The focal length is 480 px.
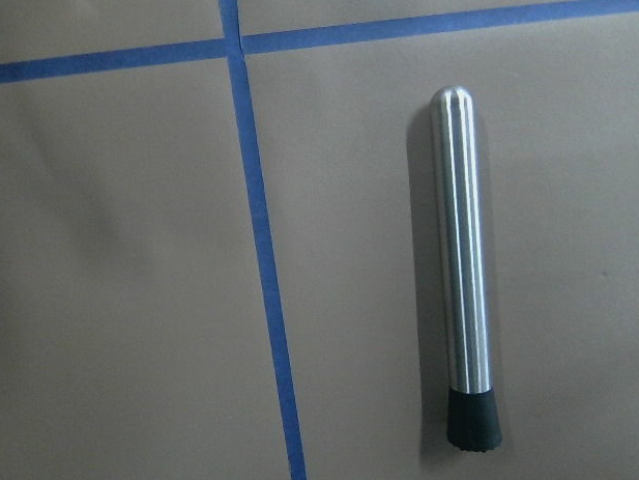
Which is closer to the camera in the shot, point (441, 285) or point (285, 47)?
point (285, 47)

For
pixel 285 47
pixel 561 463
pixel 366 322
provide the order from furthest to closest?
pixel 561 463
pixel 366 322
pixel 285 47

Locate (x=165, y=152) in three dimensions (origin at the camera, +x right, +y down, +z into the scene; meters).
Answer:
(-0.086, -0.048, 0.268)

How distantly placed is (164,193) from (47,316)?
9.8 cm

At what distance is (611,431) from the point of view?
314 millimetres

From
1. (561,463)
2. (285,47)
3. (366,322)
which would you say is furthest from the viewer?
(561,463)

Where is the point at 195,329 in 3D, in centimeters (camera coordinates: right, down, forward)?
(-7.3, 5.2, 28.3)

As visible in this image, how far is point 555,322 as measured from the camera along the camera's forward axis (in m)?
0.300

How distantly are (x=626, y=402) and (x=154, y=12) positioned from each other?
0.371 m

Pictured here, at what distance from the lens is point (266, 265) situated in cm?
28.1

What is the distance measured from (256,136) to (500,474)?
0.264m

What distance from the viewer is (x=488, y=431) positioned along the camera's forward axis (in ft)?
0.920

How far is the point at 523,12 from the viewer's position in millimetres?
274

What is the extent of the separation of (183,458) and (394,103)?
0.808ft

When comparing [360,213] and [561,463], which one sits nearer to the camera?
[360,213]

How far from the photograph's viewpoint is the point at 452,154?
26.4 cm

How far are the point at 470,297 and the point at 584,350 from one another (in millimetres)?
96

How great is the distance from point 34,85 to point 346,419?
0.854 ft

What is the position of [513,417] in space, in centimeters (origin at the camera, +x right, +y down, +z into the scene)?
(12.4, 11.4, 30.7)

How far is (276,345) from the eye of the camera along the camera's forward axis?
0.945 ft

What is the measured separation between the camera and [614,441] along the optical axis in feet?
1.034

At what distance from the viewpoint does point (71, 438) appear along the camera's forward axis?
0.936 ft

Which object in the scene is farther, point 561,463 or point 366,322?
point 561,463
